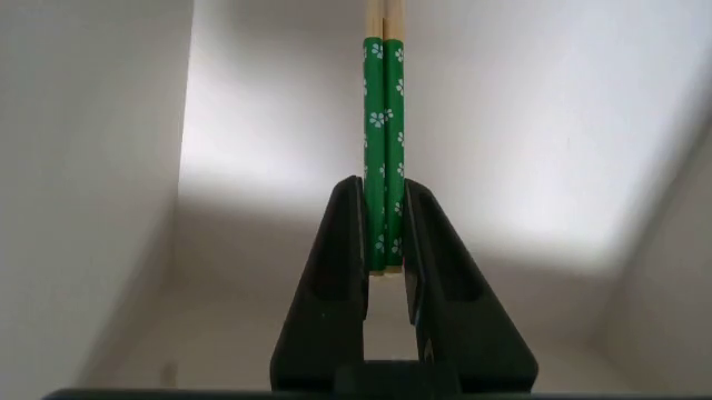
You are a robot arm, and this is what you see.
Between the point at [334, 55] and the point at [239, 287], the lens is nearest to the point at [334, 55].
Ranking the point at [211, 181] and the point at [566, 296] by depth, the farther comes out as the point at [566, 296].
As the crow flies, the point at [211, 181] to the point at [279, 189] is 4.3 cm.
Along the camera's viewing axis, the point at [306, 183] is 23.9 cm out.
